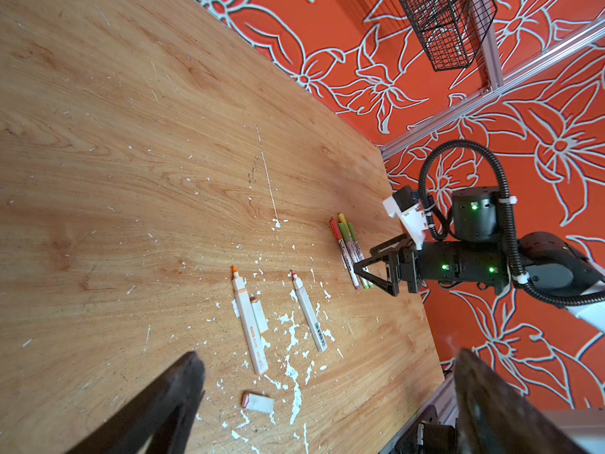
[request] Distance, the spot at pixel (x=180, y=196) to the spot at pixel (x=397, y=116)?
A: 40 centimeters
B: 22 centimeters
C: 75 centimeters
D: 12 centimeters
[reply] C
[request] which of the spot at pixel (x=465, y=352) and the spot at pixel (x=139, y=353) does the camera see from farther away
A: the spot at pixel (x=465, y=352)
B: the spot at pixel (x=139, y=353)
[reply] B
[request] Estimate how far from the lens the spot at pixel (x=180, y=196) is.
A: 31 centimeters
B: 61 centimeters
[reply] A
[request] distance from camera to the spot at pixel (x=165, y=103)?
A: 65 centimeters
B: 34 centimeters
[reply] B
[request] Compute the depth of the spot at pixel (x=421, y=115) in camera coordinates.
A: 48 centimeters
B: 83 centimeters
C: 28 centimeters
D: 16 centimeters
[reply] B
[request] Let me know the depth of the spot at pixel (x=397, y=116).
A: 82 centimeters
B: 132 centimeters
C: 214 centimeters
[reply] A
